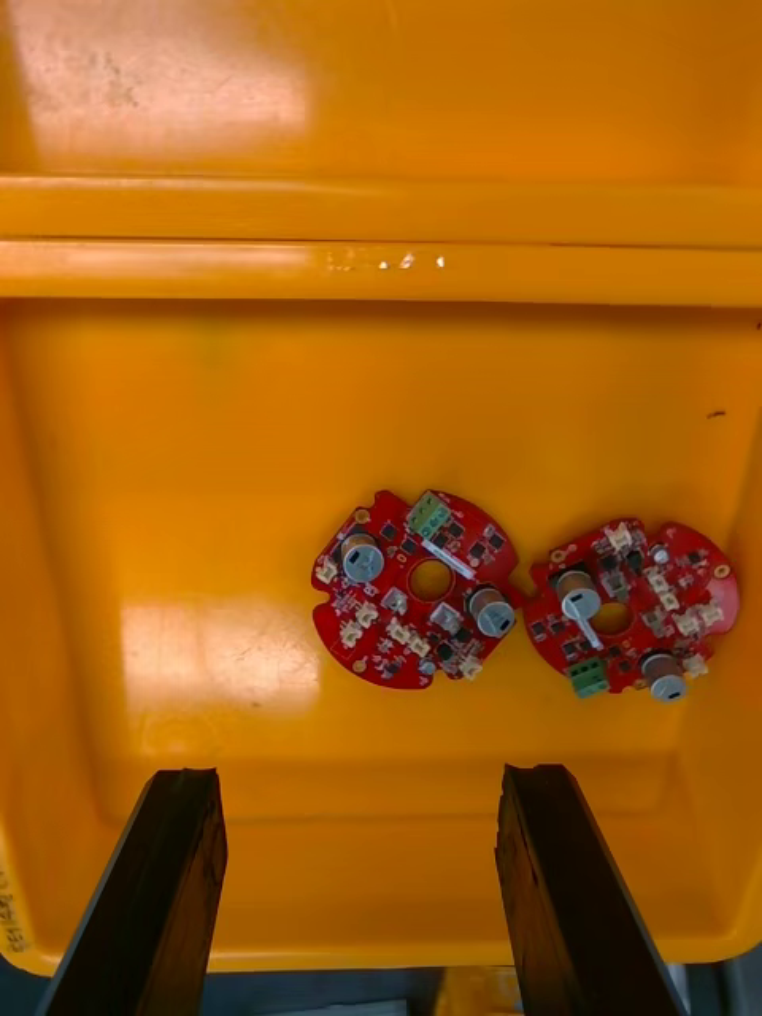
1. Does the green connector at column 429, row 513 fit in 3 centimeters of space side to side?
yes
